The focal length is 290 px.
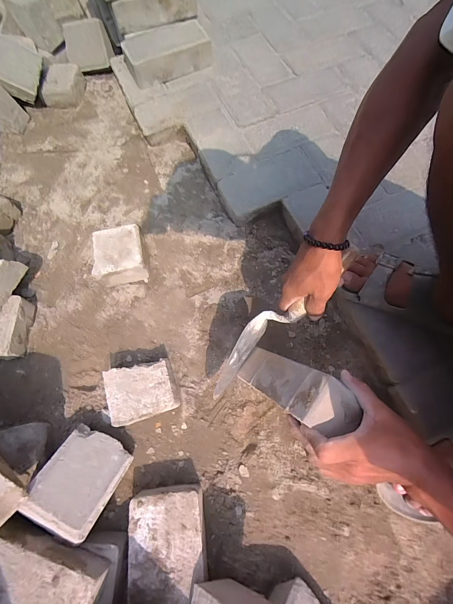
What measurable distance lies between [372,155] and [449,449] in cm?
40.9

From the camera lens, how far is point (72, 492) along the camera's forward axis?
0.412 meters

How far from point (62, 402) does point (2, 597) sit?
0.258 metres

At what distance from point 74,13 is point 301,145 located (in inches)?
35.12

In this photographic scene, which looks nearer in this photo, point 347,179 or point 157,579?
point 347,179

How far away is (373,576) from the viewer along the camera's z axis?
0.447 m

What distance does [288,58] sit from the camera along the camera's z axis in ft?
2.469

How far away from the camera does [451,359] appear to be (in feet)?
1.569

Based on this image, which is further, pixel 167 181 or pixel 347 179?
pixel 167 181

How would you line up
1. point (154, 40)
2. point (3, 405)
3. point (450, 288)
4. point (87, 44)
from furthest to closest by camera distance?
point (87, 44) > point (154, 40) > point (3, 405) > point (450, 288)

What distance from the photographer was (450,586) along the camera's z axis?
43.2cm

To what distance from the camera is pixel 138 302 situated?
1.994 ft

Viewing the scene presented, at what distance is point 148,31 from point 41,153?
1.306 feet

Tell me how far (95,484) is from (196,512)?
6.11 inches

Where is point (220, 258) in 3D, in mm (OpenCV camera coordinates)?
(-14, -96, 637)

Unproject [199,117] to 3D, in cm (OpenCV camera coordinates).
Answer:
(-6.6, -44.3, 69.6)

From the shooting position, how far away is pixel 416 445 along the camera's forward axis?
0.979 feet

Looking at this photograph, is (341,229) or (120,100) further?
(120,100)

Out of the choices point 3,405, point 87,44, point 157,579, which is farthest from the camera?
point 87,44

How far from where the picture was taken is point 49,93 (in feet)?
2.459

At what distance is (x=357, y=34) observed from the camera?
77.7cm

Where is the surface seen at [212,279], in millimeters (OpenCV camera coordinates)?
(-31, -48, 620)

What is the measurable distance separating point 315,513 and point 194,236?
1.870ft
